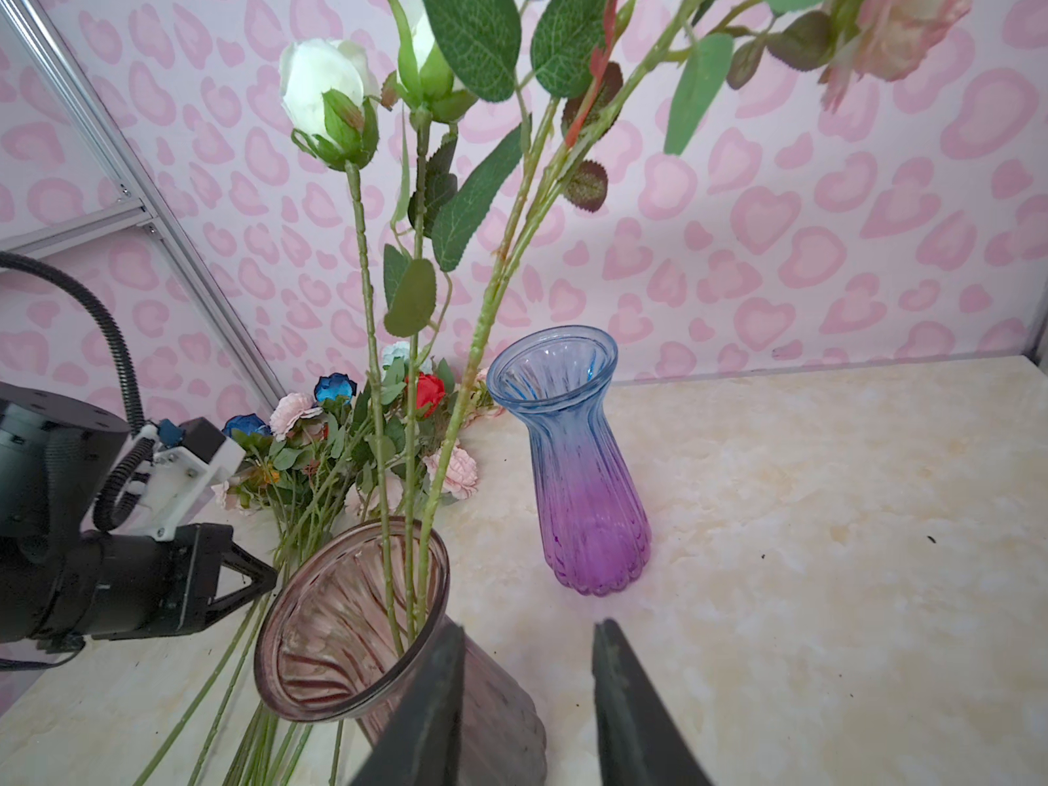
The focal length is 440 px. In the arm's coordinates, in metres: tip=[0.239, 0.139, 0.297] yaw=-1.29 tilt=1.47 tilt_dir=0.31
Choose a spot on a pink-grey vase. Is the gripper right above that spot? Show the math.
Pink-grey vase: pixel (330, 673)
Going straight down, the gripper lands: below the picture
Gap right in the picture ≈ -0.130 m
Gap up in the picture ≈ 0.064 m
Picture right, in the arm's axes = (cos(yaw), sin(yaw)) = (cos(-1.29), sin(-1.29)) = (0.277, -0.961)
Picture up, in the arm's axes = (-sin(yaw), cos(yaw)) = (0.961, 0.277)
Move = gap right · picture right + gap up · picture up = -0.130 · (0.277, -0.961) + 0.064 · (0.961, 0.277) = (0.025, 0.143) m
Target = tip + move = (0.239, 0.139) + (0.025, 0.143) = (0.264, 0.282) m
Distance to move = √(0.025² + 0.143²) = 0.145 m
Lined up (within 0.02 m)? 0.145 ≥ 0.02, so no
